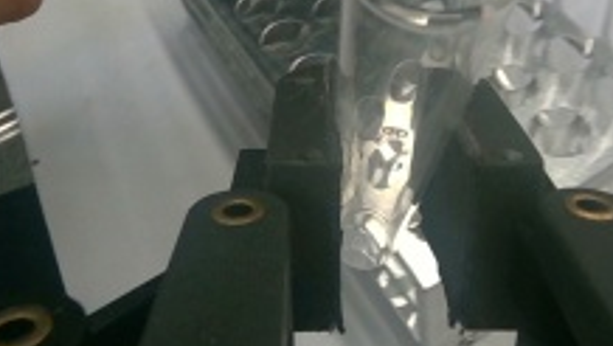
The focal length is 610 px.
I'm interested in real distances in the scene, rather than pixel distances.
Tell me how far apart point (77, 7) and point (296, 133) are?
0.35 metres

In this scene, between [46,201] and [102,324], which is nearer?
[102,324]

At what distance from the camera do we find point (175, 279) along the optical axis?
0.209ft

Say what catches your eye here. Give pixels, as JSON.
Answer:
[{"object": "clear glass test tube", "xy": [414, 68]}]

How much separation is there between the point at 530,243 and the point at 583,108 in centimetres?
12.7

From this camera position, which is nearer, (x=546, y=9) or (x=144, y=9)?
(x=546, y=9)

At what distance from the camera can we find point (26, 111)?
1.116ft

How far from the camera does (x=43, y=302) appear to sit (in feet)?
0.21

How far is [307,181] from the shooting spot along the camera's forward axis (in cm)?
7.8

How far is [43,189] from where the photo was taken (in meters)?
0.31

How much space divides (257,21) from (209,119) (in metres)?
0.09

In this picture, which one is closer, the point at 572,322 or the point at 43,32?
the point at 572,322

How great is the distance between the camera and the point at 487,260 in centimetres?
8.2

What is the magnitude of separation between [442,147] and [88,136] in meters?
0.27

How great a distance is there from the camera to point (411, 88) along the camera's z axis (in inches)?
2.88

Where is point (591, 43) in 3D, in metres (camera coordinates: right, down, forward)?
(0.093, -0.042, 0.193)

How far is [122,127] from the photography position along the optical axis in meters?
0.32

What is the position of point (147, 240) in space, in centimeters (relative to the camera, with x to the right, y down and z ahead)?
(-7.0, 2.9, 27.8)
